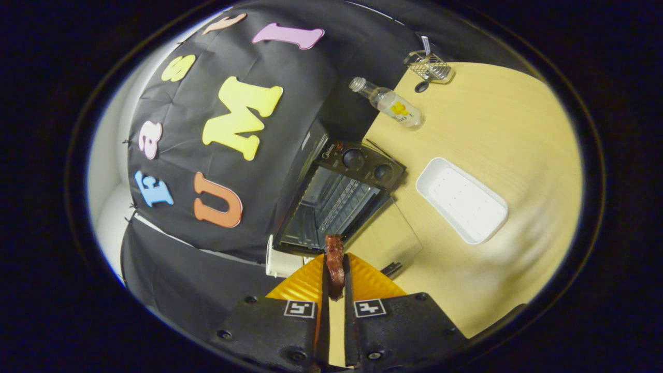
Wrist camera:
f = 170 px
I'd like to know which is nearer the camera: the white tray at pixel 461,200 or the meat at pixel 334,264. meat
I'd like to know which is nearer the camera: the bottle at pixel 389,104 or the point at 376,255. bottle at pixel 389,104
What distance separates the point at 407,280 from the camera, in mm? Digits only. 238
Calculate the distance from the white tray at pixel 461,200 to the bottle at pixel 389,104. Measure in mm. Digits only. 254
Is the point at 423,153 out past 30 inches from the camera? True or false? False.
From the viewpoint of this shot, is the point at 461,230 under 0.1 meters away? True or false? False.
